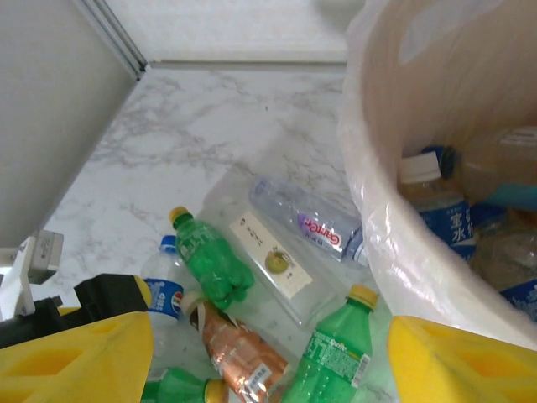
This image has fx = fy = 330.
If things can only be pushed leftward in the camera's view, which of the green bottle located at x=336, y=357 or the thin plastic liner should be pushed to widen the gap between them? the green bottle
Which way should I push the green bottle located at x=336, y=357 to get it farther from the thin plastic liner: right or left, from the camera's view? left
